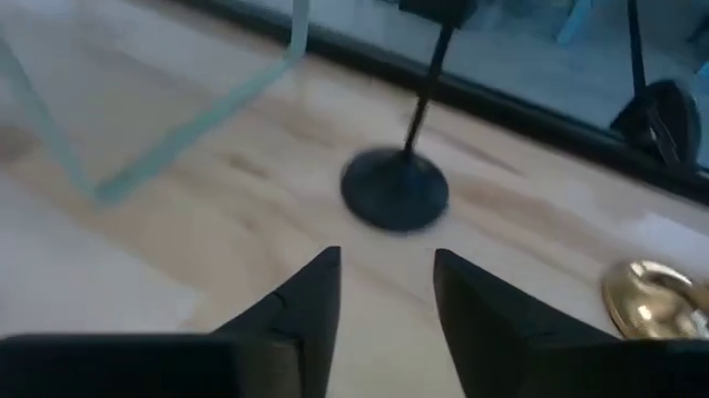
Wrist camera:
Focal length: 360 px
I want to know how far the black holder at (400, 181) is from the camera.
8.6 inches.
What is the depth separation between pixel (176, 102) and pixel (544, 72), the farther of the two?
74.8 inches.
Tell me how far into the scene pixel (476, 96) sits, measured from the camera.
11.4 inches.
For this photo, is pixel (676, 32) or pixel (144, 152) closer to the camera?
Pixel (144, 152).
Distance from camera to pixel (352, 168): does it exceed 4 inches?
Yep.
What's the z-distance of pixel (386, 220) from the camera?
8.2 inches.
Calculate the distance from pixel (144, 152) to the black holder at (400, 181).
6.3 inches.
